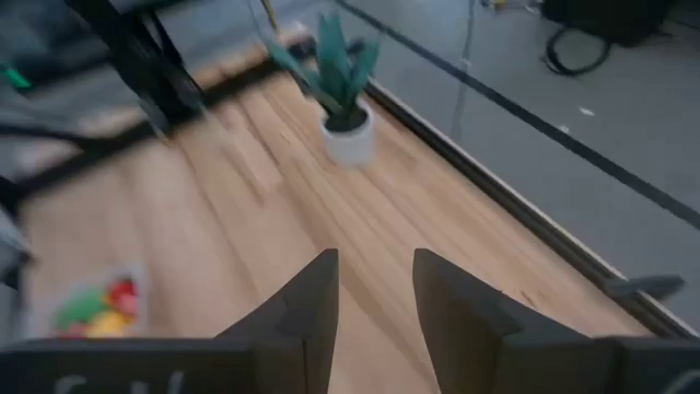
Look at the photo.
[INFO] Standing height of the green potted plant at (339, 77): 9.3 inches
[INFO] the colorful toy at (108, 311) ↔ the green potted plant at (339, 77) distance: 18.7 inches
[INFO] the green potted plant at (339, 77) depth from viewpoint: 20.9 inches
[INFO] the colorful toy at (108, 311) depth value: 19.7 inches
